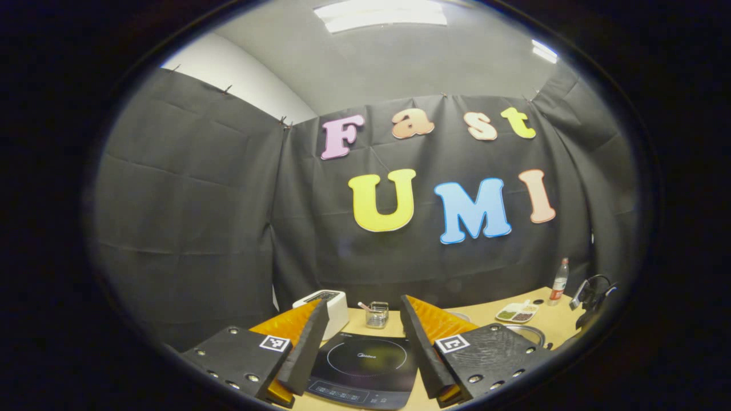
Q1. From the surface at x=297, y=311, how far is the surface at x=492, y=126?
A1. 122.3 cm

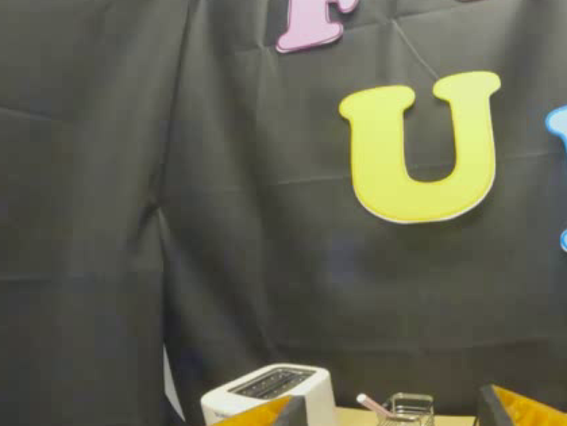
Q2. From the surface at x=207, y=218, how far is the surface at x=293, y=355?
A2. 41.8 cm

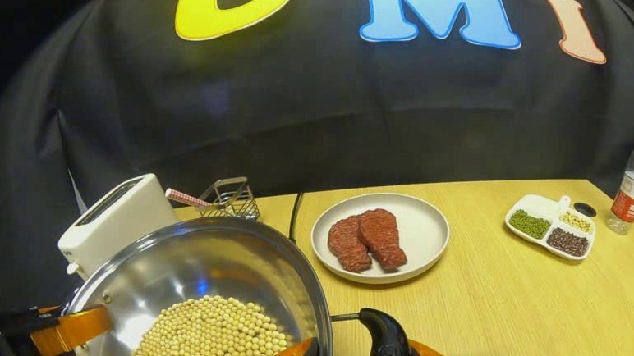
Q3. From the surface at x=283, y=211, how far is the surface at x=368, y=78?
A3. 35.5 cm

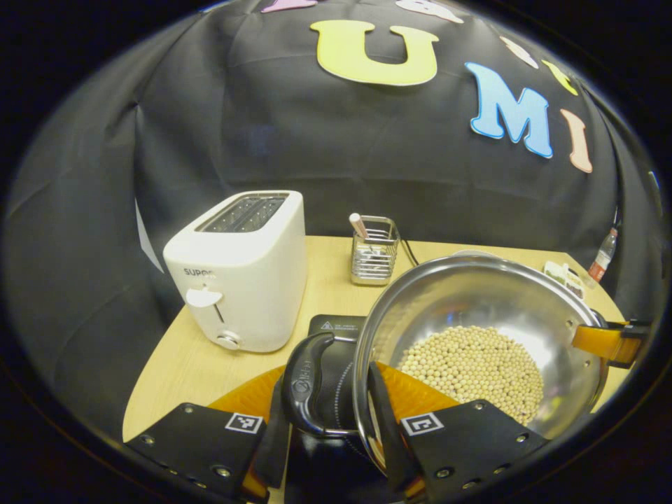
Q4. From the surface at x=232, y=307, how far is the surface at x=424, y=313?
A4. 20.2 cm

